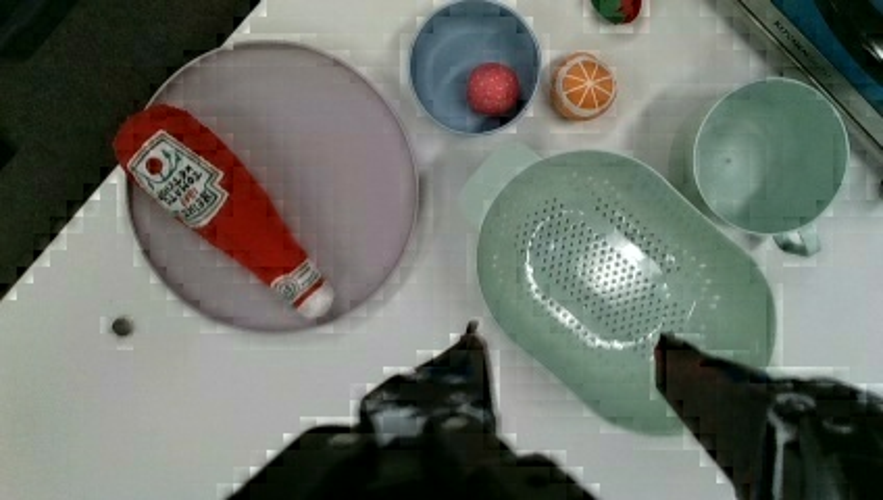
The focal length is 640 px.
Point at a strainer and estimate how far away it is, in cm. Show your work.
Location: (625, 282)
Edge pixels: (551, 368), (694, 209)
Span in the image = sqrt((694 - 551)**2 + (368 - 209)**2) = 214 px
True span ~ 17.4 cm
Depth = focal length * true span / span in the image = 640 * 17.4 / 214 = 52.0 cm
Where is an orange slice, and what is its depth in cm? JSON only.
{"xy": [582, 86], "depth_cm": 55.4}
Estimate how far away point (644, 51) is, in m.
0.599
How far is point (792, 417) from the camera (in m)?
0.118
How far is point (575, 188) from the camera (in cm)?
54.4
